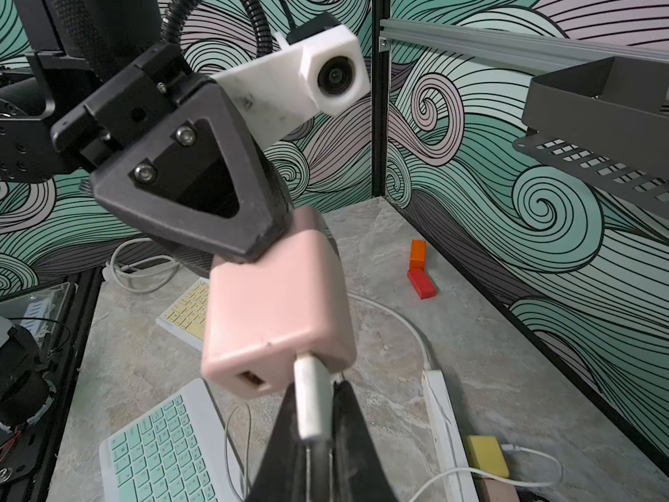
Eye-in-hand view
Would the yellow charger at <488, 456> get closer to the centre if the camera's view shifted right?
yes
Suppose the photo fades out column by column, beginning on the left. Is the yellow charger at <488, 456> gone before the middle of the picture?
no
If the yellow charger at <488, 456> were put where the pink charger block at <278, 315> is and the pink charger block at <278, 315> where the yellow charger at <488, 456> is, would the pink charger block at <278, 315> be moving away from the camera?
yes
